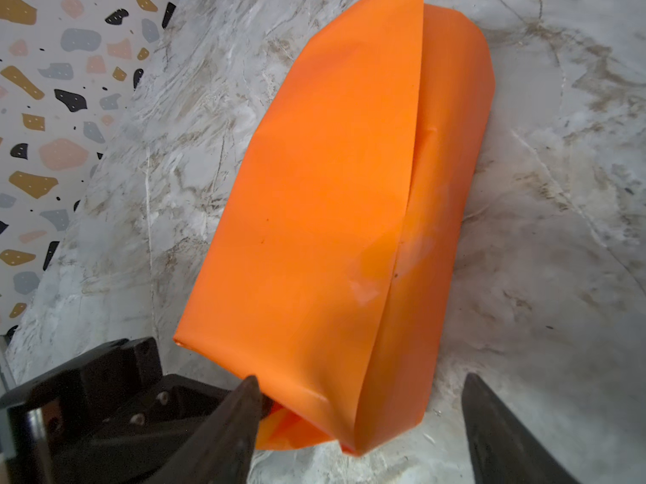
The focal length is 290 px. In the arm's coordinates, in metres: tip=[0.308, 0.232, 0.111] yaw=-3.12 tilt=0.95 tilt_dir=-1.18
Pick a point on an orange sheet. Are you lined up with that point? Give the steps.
Orange sheet: at (315, 308)
Where the gripper would land if lowered vertically: (383, 385)
Offset right in the picture ≈ -0.029 m
Offset up in the picture ≈ 0.028 m
Picture right, in the arm's axes = (cos(yaw), sin(yaw)) = (cos(-3.12), sin(-3.12)) = (-1.000, -0.022)
Picture up, in the arm's axes = (-sin(yaw), cos(yaw)) = (0.022, -1.000)
Move = offset right × picture right + offset up × picture up = -0.029 × (-1.000, -0.022) + 0.028 × (0.022, -1.000) = (0.030, -0.027) m
New position = tip + move = (0.308, 0.232) + (0.030, -0.027) = (0.338, 0.205) m
Distance to move = √(0.030² + (-0.027)²) = 0.040 m
Lined up (within 0.02 m)? 0.040 ≥ 0.02, so no
